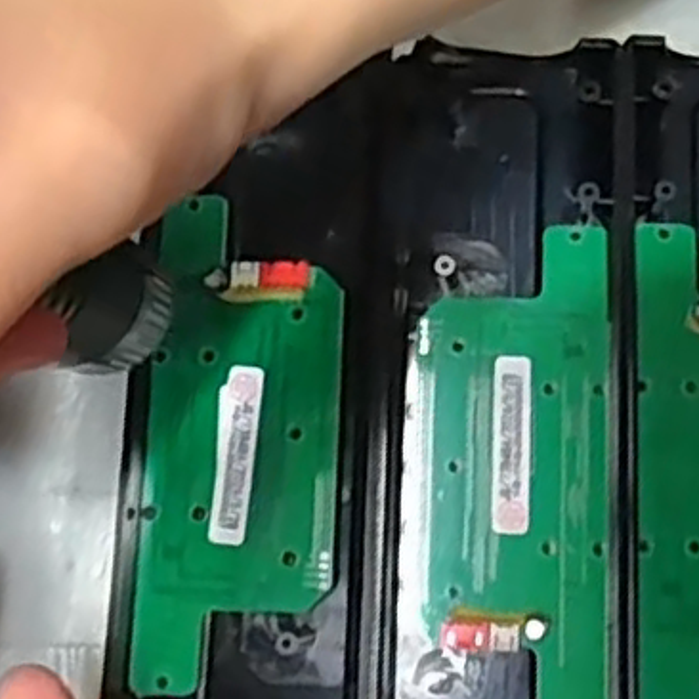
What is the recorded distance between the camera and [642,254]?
306mm

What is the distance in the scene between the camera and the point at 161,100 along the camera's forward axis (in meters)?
0.16

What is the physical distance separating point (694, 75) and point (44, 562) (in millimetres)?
238

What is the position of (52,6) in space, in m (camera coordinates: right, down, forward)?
(-0.040, -0.047, 0.153)

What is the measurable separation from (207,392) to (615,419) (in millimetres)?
116

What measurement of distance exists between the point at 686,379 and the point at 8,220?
212 mm

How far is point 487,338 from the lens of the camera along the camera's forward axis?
31.2 centimetres

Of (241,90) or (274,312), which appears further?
(274,312)

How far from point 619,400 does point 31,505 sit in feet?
0.56

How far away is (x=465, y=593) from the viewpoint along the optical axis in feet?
0.99

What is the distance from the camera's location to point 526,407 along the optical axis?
0.31 m

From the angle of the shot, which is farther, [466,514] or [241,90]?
[466,514]

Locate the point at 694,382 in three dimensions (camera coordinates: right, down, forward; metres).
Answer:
(0.097, 0.009, 0.300)

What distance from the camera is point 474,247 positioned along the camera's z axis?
324 millimetres

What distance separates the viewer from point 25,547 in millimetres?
332

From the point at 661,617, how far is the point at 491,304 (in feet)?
0.32

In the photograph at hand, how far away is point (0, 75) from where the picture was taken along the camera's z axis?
0.15 meters

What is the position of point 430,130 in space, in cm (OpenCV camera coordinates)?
(2.5, -6.7, 33.1)

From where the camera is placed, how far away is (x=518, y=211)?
1.070ft

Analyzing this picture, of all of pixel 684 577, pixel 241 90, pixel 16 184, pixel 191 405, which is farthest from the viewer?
pixel 191 405

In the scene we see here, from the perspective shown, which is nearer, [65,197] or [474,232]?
[65,197]

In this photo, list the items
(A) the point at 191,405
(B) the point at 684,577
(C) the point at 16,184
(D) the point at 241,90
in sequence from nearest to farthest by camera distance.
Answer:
1. (C) the point at 16,184
2. (D) the point at 241,90
3. (B) the point at 684,577
4. (A) the point at 191,405

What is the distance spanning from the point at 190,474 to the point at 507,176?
127mm
